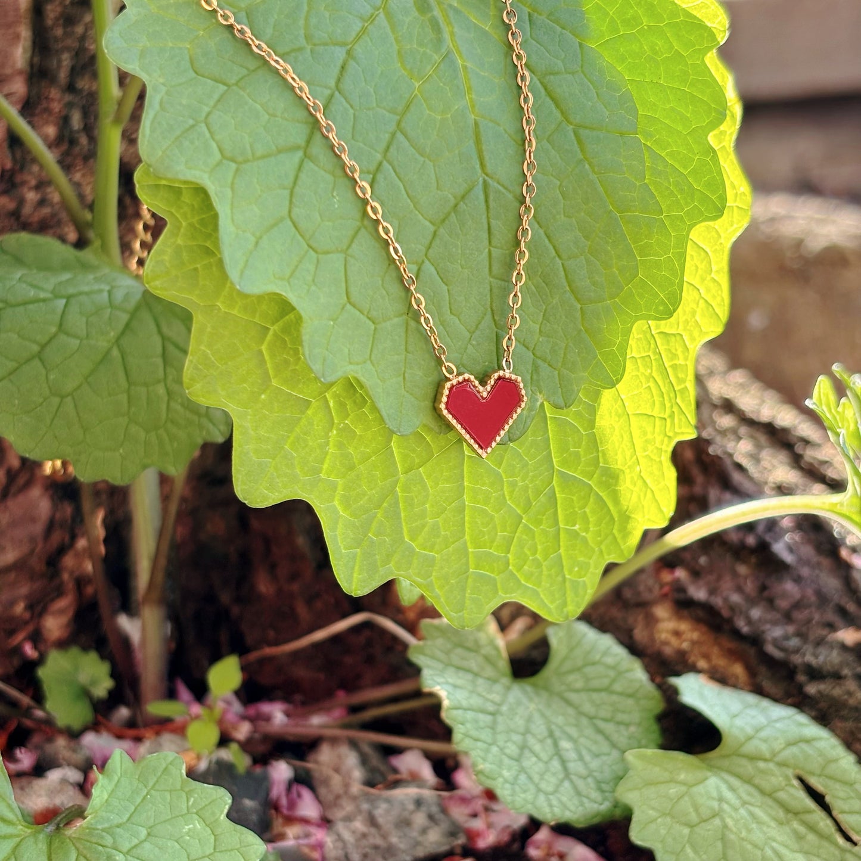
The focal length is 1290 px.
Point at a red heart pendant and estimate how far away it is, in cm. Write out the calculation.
Pixel: (481, 407)
Endpoints: (443, 416), (525, 397)
Size in pixels = √((525 − 443)² + (416 − 397)²) = 84 px
Actual size ≈ 1.1 cm
Depth = focal length × actual size ÷ size in pixels = 1290 × 1.1 ÷ 84 = 16.9 cm
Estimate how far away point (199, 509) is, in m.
0.236
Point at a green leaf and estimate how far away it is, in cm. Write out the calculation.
Pixel: (431, 473)
Endpoints: (189, 391), (671, 468)
Size in pixels = √((671 − 189)² + (468 − 391)²) = 488 px
Actual size ≈ 6.5 cm
Depth = focal length × actual size ÷ size in pixels = 1290 × 6.5 ÷ 488 = 17.2 cm
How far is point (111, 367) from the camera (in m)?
0.181
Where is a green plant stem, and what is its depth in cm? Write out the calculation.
Pixel: (694, 535)
Endpoints: (508, 646), (841, 493)
Size in pixels = √((841 − 508)² + (646 − 493)²) = 366 px
Actual size ≈ 5.6 cm
Depth = focal length × actual size ÷ size in pixels = 1290 × 5.6 ÷ 366 = 19.7 cm
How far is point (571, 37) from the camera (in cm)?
16.4
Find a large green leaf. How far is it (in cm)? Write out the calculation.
Pixel: (543, 716)
Endpoints: (410, 649), (656, 746)
Size in pixels = √((656 − 410)² + (746 − 649)²) = 264 px
Actual size ≈ 4.1 cm
Depth = focal length × actual size ÷ size in pixels = 1290 × 4.1 ÷ 264 = 20.0 cm
